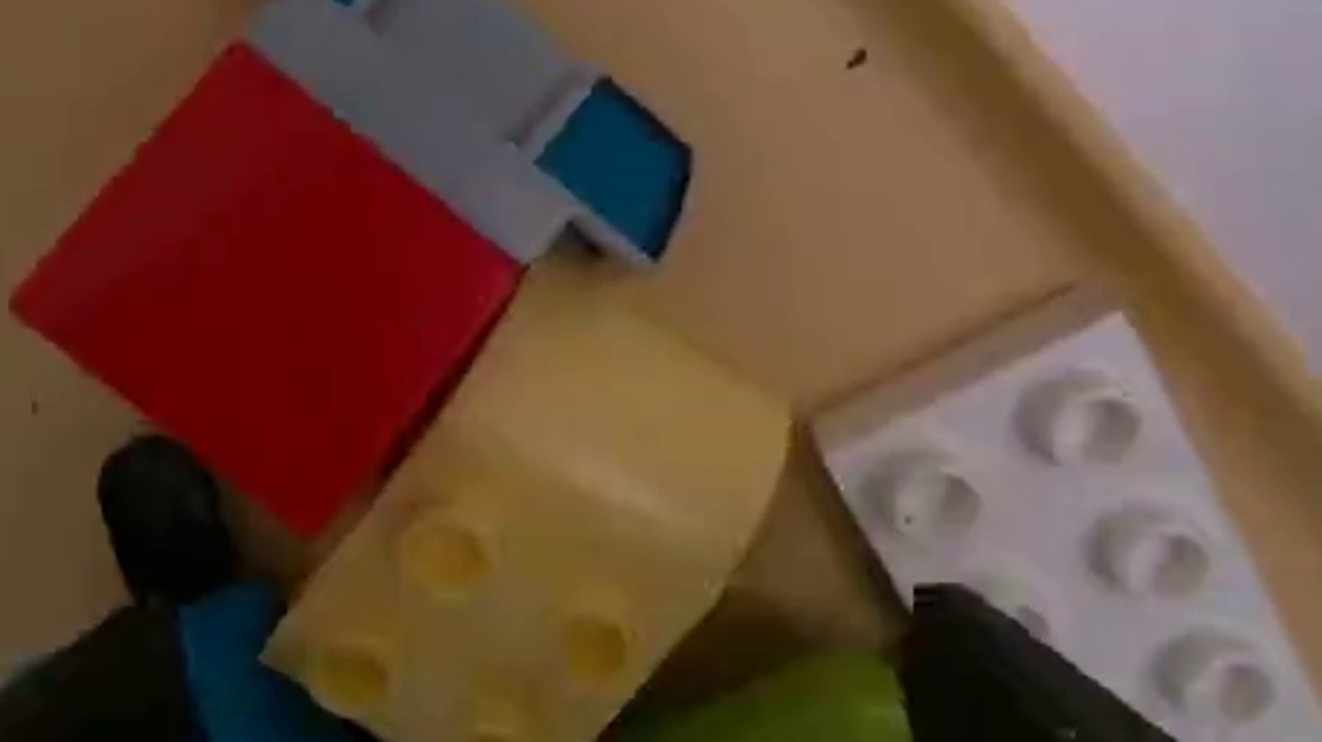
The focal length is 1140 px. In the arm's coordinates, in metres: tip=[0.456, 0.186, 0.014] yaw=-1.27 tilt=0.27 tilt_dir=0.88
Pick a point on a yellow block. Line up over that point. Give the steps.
Yellow block: at (560, 508)
Where the gripper would land: (567, 584)
Offset right in the image ≈ 0.000 m
Offset up in the image ≈ 0.007 m
Image right, in the arm's axes = (cos(yaw), sin(yaw)) = (cos(-1.27), sin(-1.27)) = (0.296, -0.955)
Image up, in the arm's axes = (-sin(yaw), cos(yaw)) = (0.955, 0.296)
Move = offset right · image right + offset up · image up = 0.000 · (0.296, -0.955) + 0.007 · (0.955, 0.296) = (0.007, 0.002) m
Goal = tip + move = (0.456, 0.186) + (0.007, 0.002) = (0.463, 0.188) m
Length of the move = √(0.007² + 0.002²) = 0.007 m
Lined up before moving (within 0.02 m)? 0.007 < 0.02, so yes
